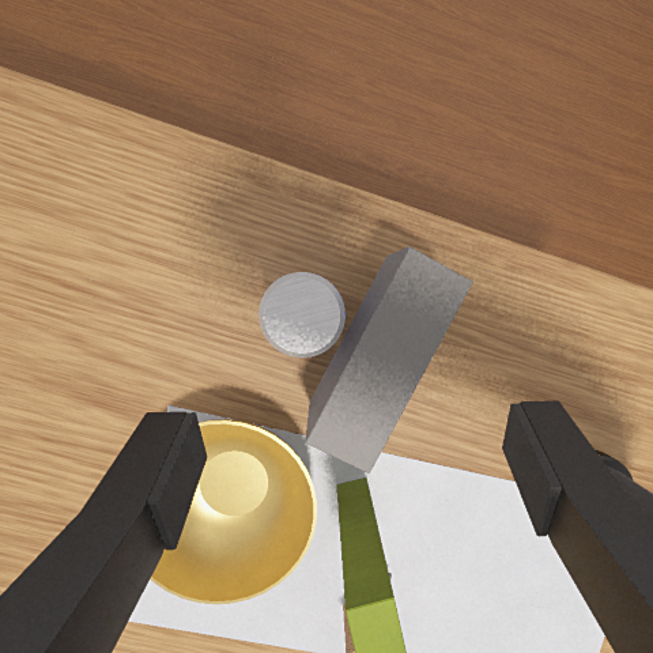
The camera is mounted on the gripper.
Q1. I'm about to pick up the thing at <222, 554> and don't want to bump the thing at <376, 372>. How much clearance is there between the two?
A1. 3 cm

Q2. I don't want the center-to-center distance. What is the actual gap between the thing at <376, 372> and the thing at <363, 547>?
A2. 6 cm

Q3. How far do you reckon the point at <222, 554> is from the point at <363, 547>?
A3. 18 cm

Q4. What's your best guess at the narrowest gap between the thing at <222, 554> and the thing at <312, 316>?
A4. 8 cm

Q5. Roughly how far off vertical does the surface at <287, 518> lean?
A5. 39°

